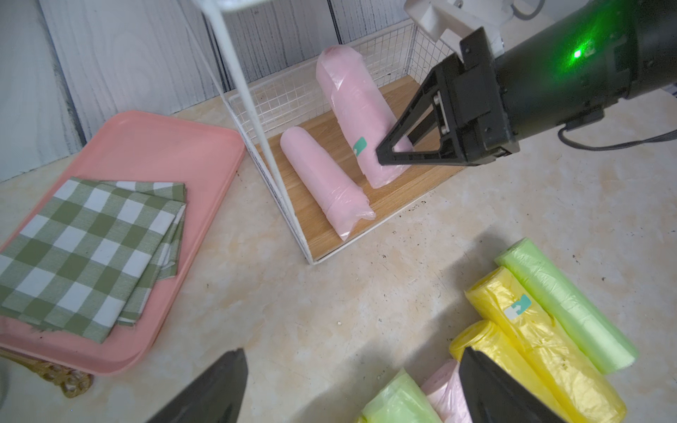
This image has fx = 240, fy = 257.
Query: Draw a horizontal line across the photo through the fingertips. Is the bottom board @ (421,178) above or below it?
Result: above
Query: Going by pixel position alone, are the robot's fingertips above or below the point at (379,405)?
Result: above
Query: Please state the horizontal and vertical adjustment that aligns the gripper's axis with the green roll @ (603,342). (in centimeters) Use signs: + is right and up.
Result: [23.1, -9.7]
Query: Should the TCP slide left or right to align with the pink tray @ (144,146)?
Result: left
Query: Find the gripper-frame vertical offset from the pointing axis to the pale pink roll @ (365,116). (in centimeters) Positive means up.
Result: 7.2
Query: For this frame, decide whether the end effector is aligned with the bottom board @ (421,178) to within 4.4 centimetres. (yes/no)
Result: no
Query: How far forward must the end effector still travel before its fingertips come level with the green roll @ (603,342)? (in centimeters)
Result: 8.3
